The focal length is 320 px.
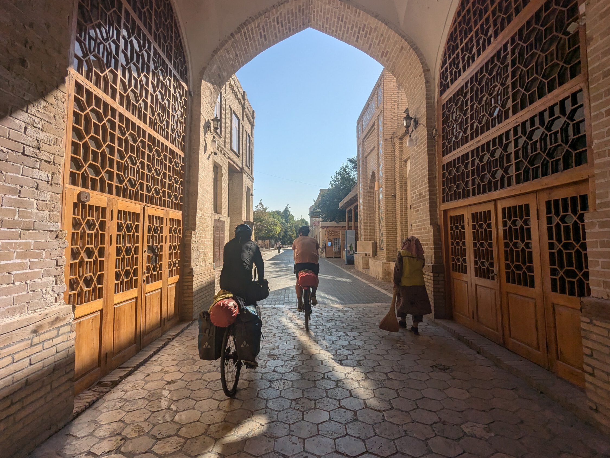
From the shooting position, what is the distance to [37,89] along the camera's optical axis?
2321 millimetres

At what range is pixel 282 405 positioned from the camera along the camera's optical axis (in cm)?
292

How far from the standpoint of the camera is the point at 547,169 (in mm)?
3367

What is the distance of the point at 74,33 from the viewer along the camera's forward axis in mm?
2833

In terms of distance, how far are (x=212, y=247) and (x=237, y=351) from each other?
13.1 feet

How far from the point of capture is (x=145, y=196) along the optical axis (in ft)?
14.4

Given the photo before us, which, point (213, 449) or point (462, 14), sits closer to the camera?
point (213, 449)

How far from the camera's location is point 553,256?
3.34m

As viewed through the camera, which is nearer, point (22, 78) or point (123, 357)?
point (22, 78)

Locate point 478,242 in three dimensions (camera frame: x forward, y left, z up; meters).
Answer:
(4.75, -2.58, -0.19)

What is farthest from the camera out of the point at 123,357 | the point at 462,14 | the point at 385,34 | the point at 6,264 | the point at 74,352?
the point at 385,34

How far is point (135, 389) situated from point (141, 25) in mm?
4546

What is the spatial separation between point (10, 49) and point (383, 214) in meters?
11.4

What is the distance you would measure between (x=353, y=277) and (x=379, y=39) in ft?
28.5

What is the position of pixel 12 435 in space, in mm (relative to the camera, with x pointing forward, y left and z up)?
(2107, 1963, -1378)

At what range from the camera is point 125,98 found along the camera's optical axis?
3.85 metres

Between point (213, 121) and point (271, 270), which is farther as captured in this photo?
point (271, 270)

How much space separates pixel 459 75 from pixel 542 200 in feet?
9.33

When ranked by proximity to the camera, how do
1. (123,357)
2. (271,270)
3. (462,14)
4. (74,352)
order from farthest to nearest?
1. (271,270)
2. (462,14)
3. (123,357)
4. (74,352)

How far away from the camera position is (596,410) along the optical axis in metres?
2.57

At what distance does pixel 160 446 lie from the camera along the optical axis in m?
2.32

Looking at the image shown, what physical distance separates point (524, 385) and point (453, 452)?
157 centimetres

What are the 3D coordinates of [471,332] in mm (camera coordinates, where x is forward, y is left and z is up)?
(4818, -2501, -1554)
